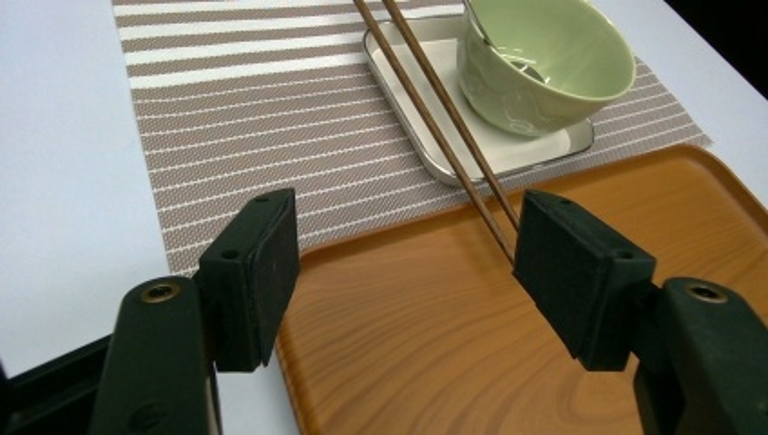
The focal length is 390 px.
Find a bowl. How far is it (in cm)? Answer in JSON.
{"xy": [553, 71], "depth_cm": 31.4}
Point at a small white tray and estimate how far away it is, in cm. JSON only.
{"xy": [515, 153], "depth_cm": 28.7}
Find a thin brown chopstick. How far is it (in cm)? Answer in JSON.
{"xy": [504, 245], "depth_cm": 22.2}
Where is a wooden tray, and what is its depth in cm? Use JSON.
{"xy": [422, 350], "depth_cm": 20.2}
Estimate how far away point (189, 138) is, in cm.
23.2
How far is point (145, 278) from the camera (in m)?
0.191
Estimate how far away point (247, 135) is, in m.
0.244
